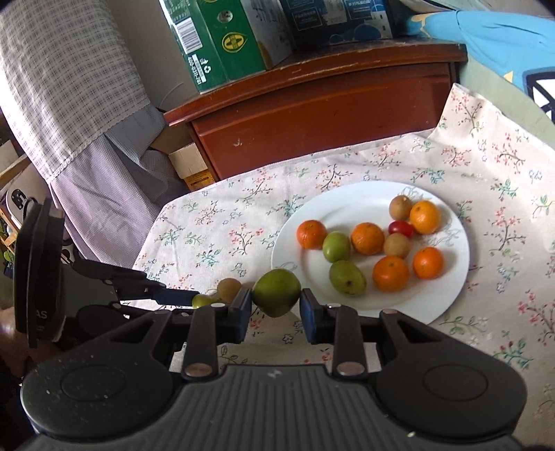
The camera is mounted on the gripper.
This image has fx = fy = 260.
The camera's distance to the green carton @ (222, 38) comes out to 274 mm.
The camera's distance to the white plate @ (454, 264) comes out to 190 mm.
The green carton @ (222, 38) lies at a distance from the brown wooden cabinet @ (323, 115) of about 188 mm.
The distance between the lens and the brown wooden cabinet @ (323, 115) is 356 mm.
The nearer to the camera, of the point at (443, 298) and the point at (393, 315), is the point at (393, 315).
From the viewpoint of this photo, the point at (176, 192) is 620 mm away.
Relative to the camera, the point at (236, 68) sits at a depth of 305 mm.
